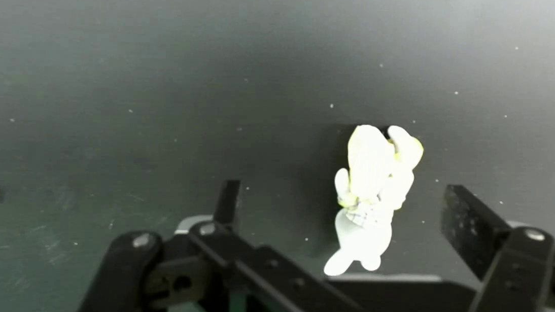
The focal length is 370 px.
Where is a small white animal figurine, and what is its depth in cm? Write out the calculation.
Position in the image: (371, 186)
Opposite edges: (336, 191), (393, 212)
Apparent span = sqrt((393 - 336)^2 + (212 - 191)^2) = 61 px
Actual span: about 3.8 cm
Distance from the camera = focal length * actual span / apparent span = 370 * 3.8 / 61 = 23.0 cm
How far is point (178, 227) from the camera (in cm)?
23.7
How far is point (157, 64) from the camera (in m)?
0.197
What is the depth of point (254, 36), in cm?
19.2
